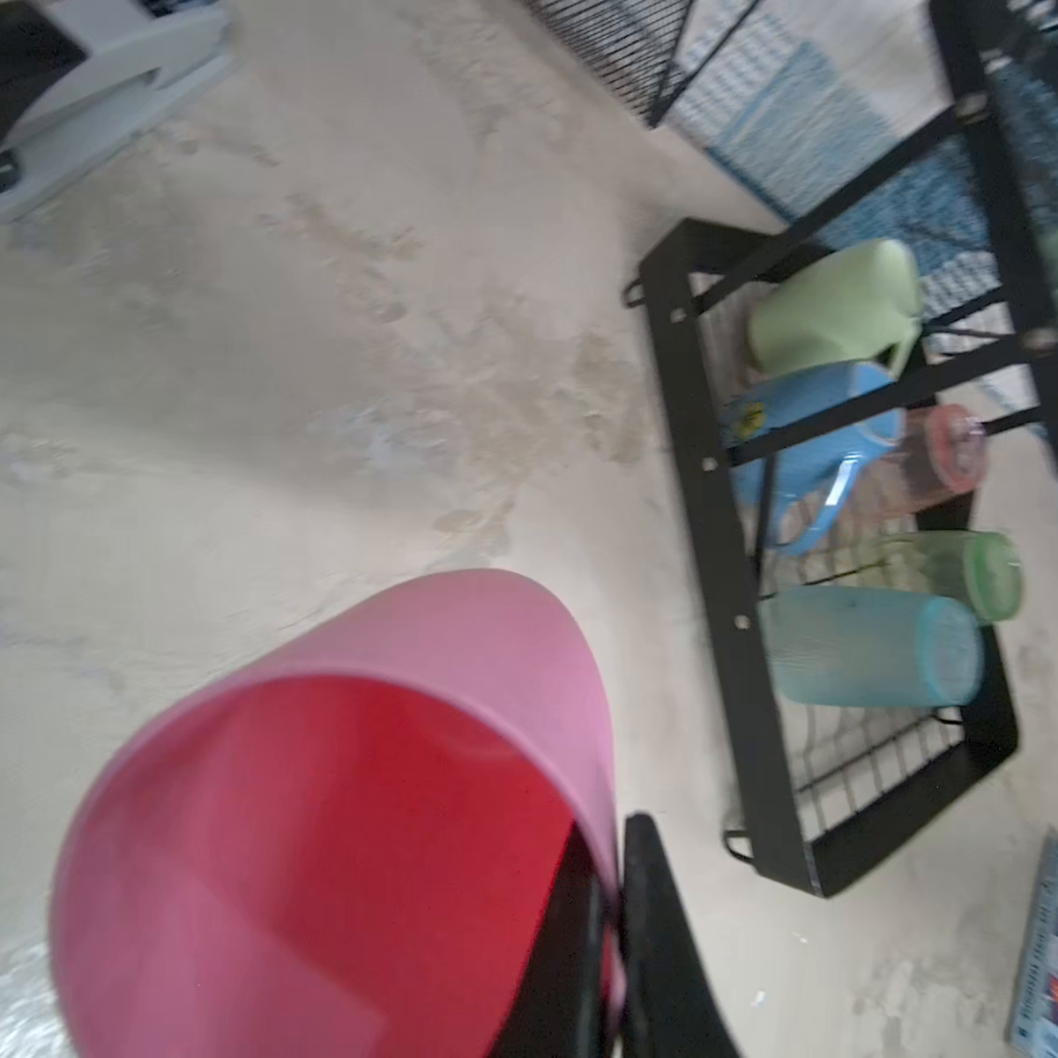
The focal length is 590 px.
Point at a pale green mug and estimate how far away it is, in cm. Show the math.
Position in the image: (848, 306)
Edge pixels: (755, 308), (922, 308)
Size in the image = 922 - 755 = 167 px
Physical size ≈ 12.4 cm
Distance from the camera = focal length · physical size / size in the image = 590 · 12.4 / 167 = 43.8 cm
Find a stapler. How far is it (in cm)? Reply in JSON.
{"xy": [25, 90], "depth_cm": 22.9}
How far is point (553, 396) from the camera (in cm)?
38.9
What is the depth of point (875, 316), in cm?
41.3
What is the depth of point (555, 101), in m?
0.44
